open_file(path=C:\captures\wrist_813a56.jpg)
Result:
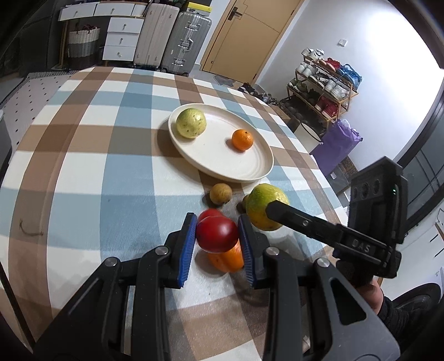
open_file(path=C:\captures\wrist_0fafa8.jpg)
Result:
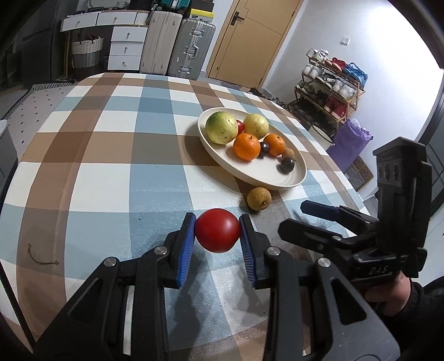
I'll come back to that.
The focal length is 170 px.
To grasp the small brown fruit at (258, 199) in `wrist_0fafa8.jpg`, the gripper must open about 2.9 cm.
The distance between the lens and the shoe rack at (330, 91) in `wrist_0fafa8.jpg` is 128.1 cm.
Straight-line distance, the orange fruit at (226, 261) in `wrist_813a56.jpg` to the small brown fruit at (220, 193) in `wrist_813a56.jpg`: 8.4 cm.
